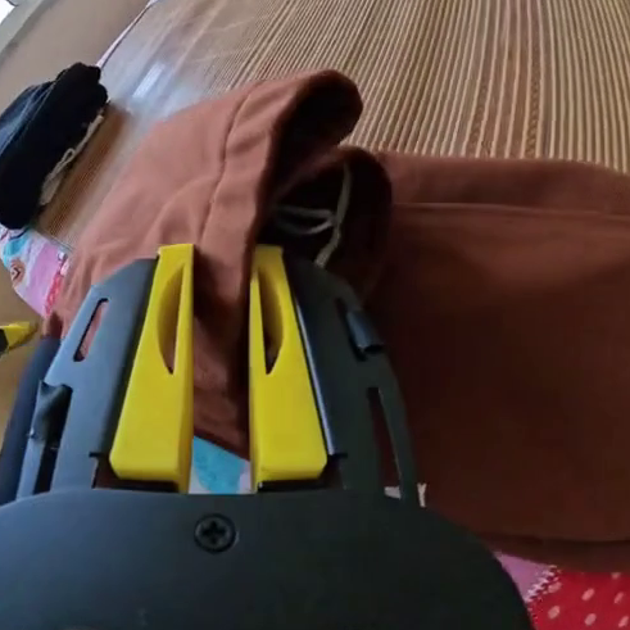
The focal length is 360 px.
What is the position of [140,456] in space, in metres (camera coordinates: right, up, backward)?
(-0.031, -0.028, -0.060)

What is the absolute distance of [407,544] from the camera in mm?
54

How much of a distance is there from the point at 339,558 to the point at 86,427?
0.169 ft

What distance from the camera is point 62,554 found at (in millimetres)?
39

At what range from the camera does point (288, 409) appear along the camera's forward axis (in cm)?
7.5

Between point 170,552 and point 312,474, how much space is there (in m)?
0.030

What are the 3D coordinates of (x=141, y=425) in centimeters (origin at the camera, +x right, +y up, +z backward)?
(-3.3, -2.3, -6.4)

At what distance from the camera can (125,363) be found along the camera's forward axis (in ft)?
0.235

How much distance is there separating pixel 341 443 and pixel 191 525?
33mm

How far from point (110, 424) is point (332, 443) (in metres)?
0.044

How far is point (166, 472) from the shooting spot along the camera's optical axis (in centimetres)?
6.0

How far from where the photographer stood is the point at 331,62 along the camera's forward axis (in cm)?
44.1

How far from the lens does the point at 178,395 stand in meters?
0.070

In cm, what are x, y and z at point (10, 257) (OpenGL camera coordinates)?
(-78.6, 12.9, -70.2)

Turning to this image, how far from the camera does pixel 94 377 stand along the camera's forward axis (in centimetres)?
6.7

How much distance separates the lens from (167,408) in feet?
0.222
